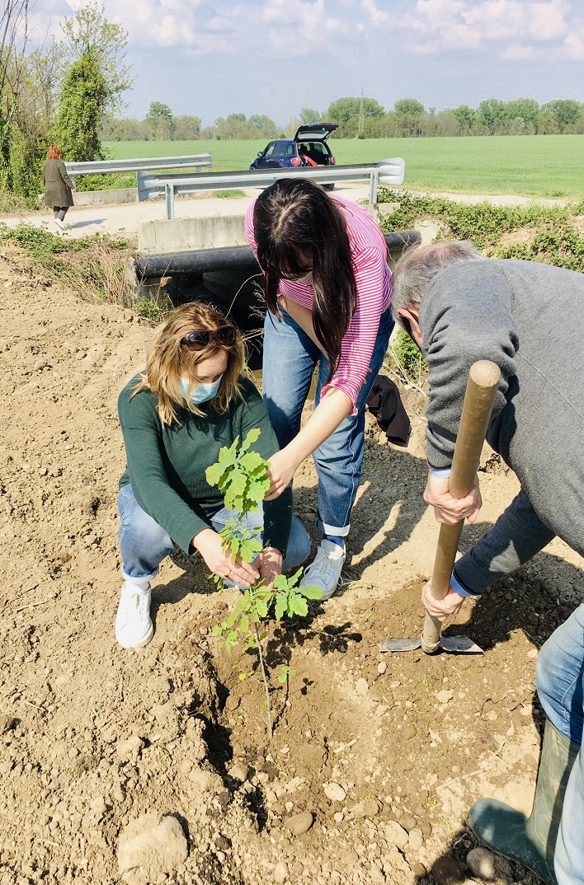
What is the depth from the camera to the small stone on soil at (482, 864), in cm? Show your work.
Opposite edges: (481, 847), (481, 879)
Physical size parallel to the image plane ≈ 10.4 cm
Size in pixels = 879 − 847 = 32 px
Focal length ≈ 650 px
Depth = focal length × physical size / size in pixels = 650 × 10.4 / 32 = 211.2 cm
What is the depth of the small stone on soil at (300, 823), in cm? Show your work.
Opposite edges: (285, 828), (312, 814)
Physical size parallel to the image plane ≈ 10.3 cm
Size in pixels = √((312 − 285)² + (828 − 814)²) = 30 px
Depth = focal length × physical size / size in pixels = 650 × 10.3 / 30 = 223.2 cm
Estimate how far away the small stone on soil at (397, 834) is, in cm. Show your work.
Opposite edges: (386, 823), (407, 845)
Physical size parallel to the image plane ≈ 10.0 cm
Size in pixels = √((407 − 386)² + (845 − 823)²) = 30 px
Depth = focal length × physical size / size in pixels = 650 × 10.0 / 30 = 216.7 cm
